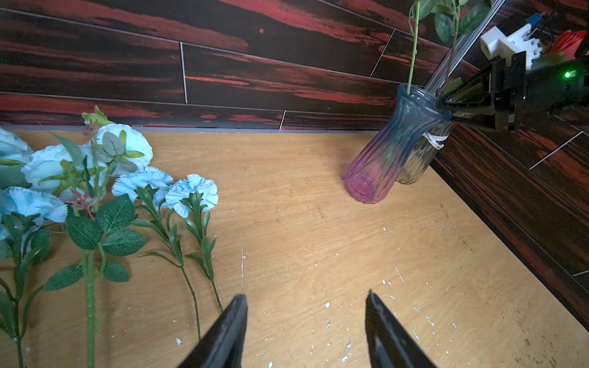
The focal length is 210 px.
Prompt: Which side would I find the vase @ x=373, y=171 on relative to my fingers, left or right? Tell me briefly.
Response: I'd say right.

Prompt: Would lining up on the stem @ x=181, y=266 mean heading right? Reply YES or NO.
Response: NO

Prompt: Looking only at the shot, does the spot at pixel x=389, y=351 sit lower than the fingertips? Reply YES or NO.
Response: YES.

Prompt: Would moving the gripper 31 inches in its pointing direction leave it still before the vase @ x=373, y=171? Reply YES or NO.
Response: NO

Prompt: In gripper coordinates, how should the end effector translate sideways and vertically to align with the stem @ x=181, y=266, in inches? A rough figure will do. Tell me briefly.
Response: Move 6 inches left and 5 inches down.

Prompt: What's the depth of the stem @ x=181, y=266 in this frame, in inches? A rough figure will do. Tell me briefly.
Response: 11 inches from the camera.

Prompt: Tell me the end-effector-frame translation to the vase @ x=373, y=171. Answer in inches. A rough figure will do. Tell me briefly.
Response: Go 6 inches right, 3 inches down and 13 inches forward.

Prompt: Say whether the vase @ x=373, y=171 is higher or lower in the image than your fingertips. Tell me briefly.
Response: The vase @ x=373, y=171 is higher in the image.

